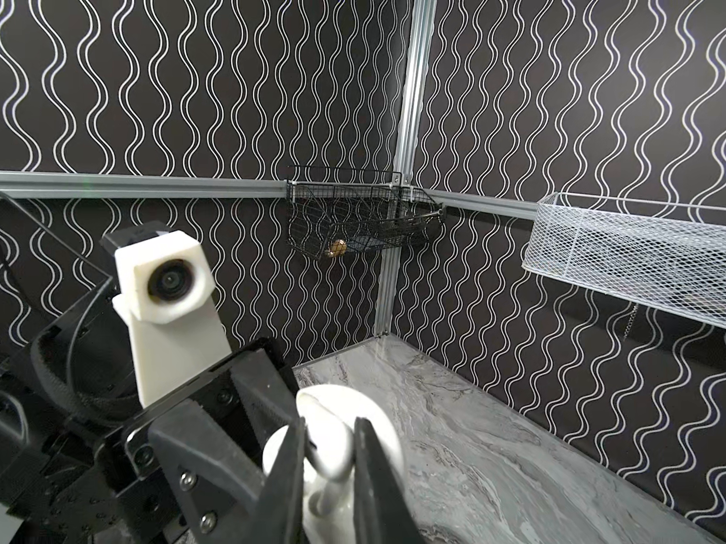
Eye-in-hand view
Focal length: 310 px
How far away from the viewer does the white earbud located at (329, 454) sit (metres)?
0.077

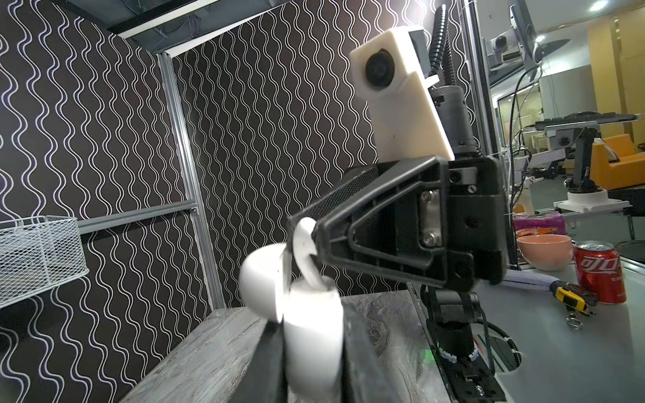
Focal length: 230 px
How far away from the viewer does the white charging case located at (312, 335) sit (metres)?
0.069

